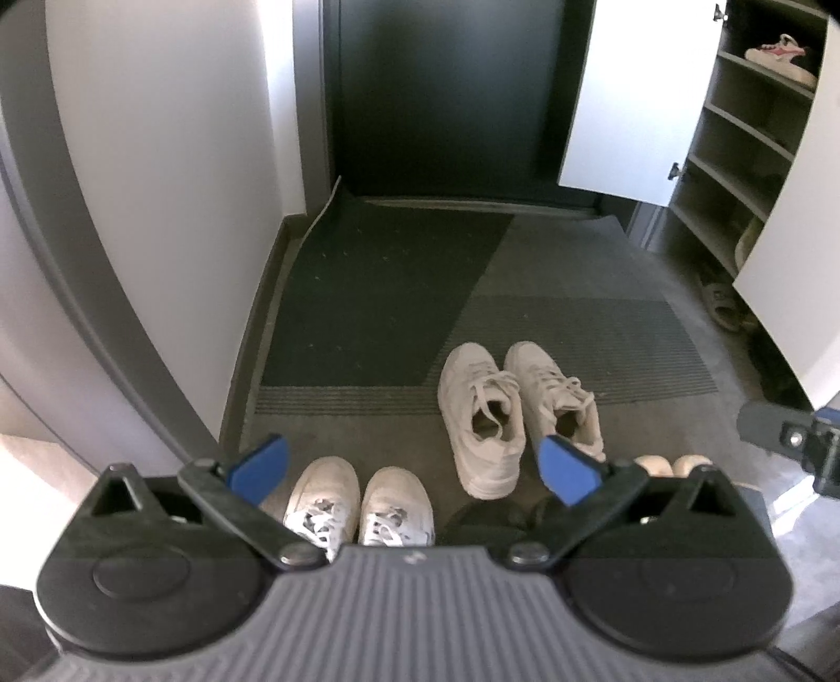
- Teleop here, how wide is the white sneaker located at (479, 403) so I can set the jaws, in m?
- Close to 0.116 m.
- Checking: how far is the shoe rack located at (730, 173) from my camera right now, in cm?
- Somewhere near 74.0 cm.
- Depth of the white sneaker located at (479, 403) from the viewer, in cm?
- Around 56.9 cm.
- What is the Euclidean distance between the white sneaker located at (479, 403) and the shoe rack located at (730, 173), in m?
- roughly 0.985 m
